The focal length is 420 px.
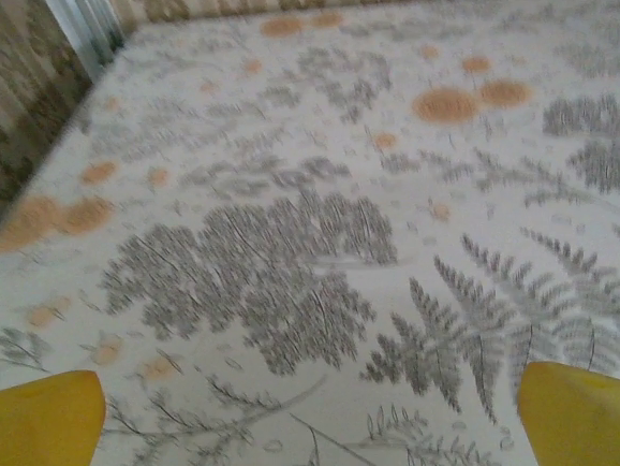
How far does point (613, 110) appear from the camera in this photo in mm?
259

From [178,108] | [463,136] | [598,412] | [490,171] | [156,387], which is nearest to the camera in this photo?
[598,412]

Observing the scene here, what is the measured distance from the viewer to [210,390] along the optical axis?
0.180 meters

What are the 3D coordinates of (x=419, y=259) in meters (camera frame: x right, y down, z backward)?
(0.055, 0.013, -0.209)

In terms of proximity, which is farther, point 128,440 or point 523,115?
point 523,115

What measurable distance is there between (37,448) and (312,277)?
0.481ft

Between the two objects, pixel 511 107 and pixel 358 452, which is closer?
pixel 358 452

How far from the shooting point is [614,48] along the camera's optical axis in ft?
0.979

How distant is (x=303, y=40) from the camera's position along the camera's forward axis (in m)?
0.358

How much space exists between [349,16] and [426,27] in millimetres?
72

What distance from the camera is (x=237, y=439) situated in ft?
0.545

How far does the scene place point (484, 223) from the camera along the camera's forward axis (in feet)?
0.714

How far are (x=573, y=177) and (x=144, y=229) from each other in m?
0.244

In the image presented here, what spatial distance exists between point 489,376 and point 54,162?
30.5cm

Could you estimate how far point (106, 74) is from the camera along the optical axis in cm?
36.4

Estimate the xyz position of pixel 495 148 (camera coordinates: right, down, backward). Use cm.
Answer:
(11.0, -5.0, -25.1)

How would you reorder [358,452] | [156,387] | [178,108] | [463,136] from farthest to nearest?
1. [178,108]
2. [463,136]
3. [156,387]
4. [358,452]

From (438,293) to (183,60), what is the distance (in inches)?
11.70

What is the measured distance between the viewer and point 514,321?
0.603 feet

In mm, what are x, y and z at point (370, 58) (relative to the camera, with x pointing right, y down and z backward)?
(47, -137, -328)

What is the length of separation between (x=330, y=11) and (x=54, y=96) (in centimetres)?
27.8

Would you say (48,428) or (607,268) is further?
(607,268)

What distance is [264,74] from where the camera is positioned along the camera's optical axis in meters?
0.332
